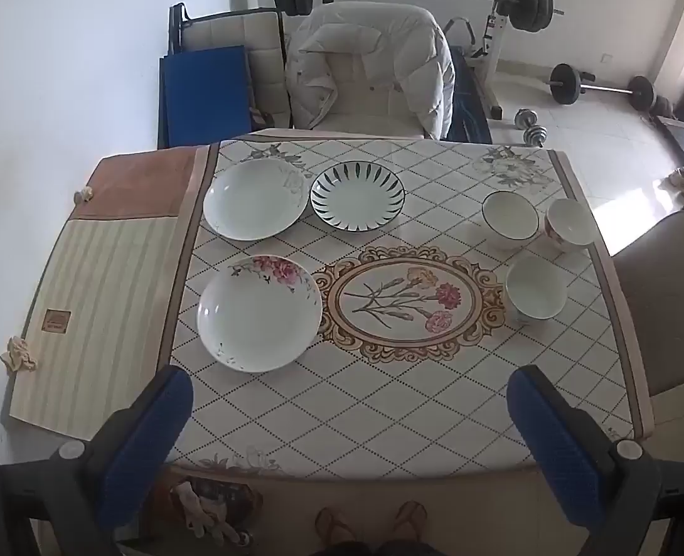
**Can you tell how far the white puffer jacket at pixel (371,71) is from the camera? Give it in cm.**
The white puffer jacket at pixel (371,71) sits about 117.6 cm away.

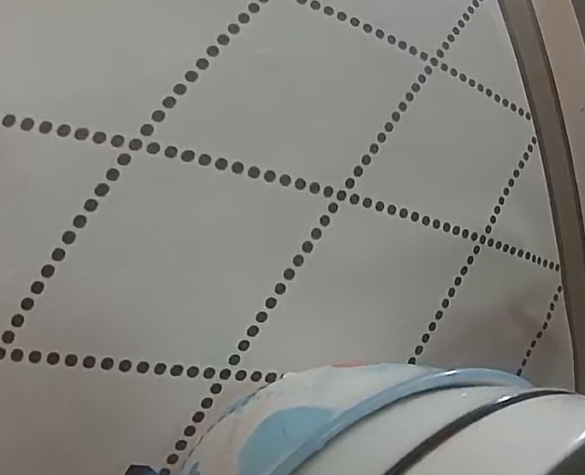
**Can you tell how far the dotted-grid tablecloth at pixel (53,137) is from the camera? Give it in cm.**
The dotted-grid tablecloth at pixel (53,137) sits about 11.9 cm away.

